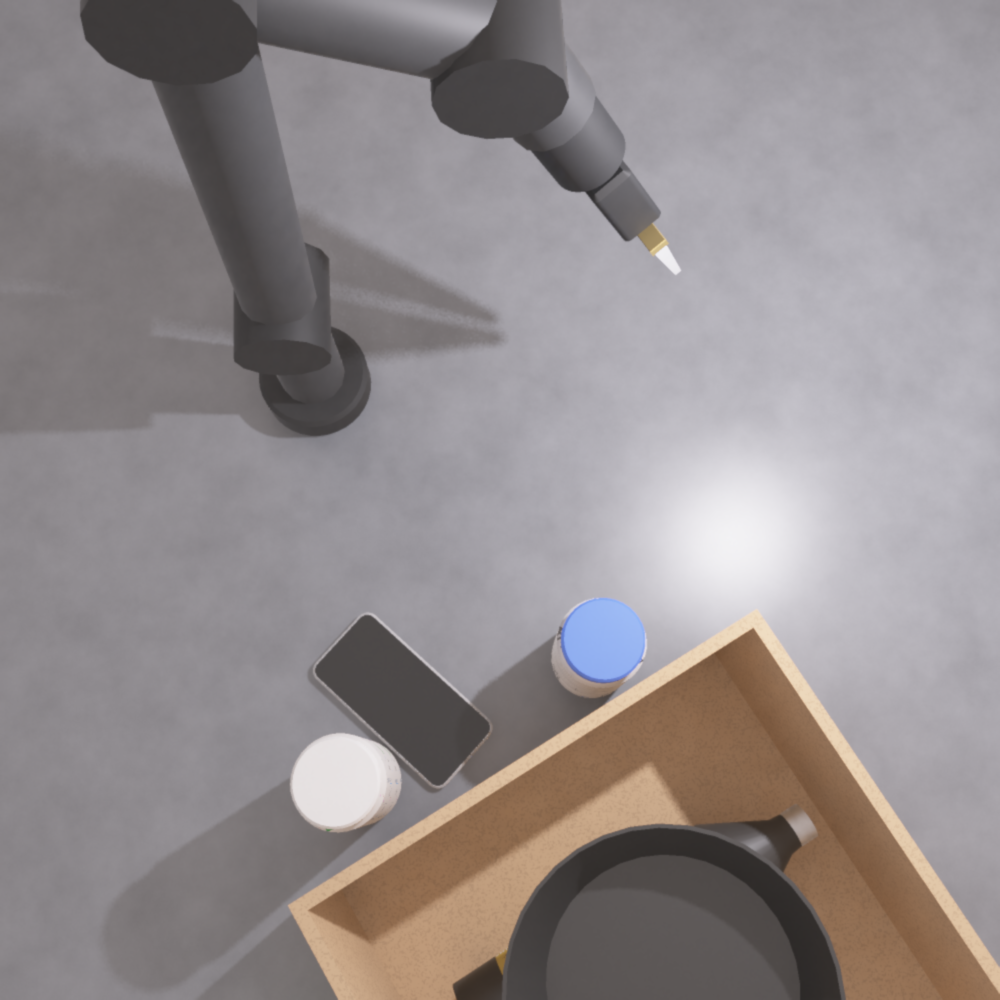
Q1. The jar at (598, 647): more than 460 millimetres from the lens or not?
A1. Yes.

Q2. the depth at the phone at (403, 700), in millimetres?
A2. Maybe 992 millimetres.

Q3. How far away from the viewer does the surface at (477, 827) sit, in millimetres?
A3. The surface at (477, 827) sits about 971 millimetres away.

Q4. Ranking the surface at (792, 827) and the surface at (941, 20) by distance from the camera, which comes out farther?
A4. The surface at (941, 20).

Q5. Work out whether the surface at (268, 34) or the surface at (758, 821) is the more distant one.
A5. The farther one is the surface at (758, 821).

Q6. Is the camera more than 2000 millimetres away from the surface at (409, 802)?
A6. No.

